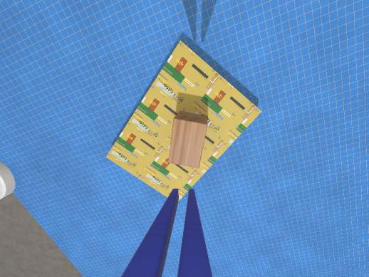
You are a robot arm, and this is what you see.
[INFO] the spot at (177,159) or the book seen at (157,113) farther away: The book seen at (157,113)
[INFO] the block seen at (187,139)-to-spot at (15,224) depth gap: 149.6 cm
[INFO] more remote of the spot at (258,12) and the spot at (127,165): The spot at (127,165)
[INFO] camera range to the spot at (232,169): 29.9 cm
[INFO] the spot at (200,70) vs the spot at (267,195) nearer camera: The spot at (200,70)
